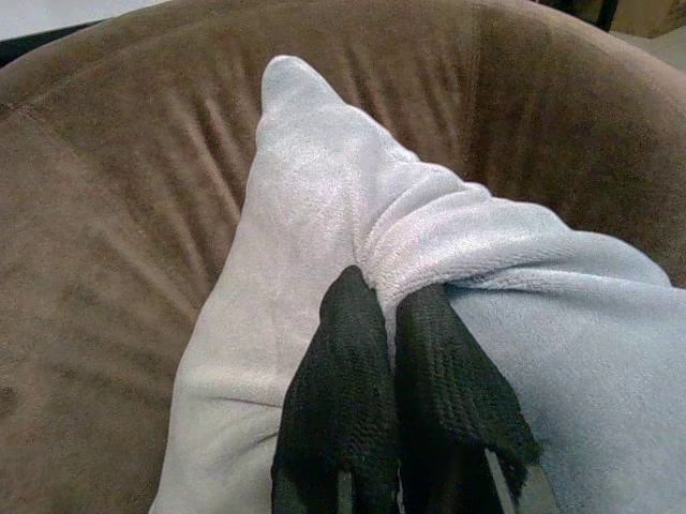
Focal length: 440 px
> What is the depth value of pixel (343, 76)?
around 46.4 cm
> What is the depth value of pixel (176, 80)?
around 40.6 cm
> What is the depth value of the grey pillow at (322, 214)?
around 12.0 cm
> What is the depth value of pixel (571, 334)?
around 8.8 cm
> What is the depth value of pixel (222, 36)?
around 42.6 cm
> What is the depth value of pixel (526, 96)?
around 47.2 cm
